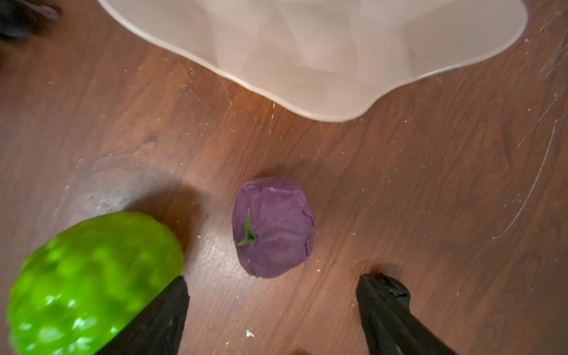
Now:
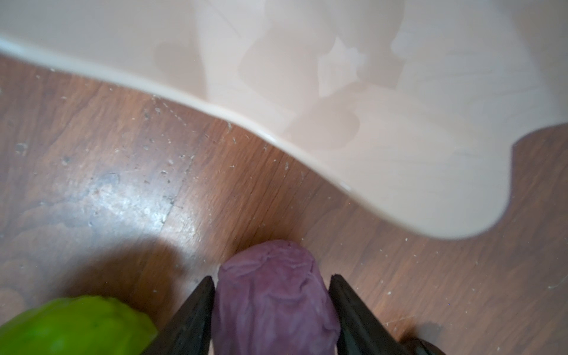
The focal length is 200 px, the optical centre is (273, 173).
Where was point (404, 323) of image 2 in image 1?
[369, 262]
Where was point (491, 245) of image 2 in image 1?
[434, 198]
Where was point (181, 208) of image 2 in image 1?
[198, 159]
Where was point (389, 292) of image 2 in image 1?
[354, 233]
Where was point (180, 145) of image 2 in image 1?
[198, 116]
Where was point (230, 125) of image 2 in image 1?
[231, 103]
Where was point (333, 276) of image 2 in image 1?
on the gripper
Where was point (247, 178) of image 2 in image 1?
[242, 139]
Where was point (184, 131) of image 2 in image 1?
[201, 107]
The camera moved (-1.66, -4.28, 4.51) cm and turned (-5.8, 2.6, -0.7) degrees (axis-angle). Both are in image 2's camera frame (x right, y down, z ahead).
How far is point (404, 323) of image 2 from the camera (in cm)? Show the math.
Match in image 1: (369, 262)
Lens distortion: small, but non-square pixels can throw off triangulation
Depth: about 14.0 cm
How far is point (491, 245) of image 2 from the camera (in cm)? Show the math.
Match in image 1: (434, 198)
Lens distortion: small
Without the rotation = (434, 198) rotated by (5.8, -2.6, 0.7) degrees = (418, 179)
Parallax in x = 418 - 491 = -73 px
Pixels from centre = 418 - 273 = 145 px
Depth = (focal length * move right - pixels from centre * move ahead) / parallax = (200 * (-1.66) - 145 * 4.51) / (-73) = (-332 - 653.95) / (-73) = -985.95 / (-73) = 13.5 cm
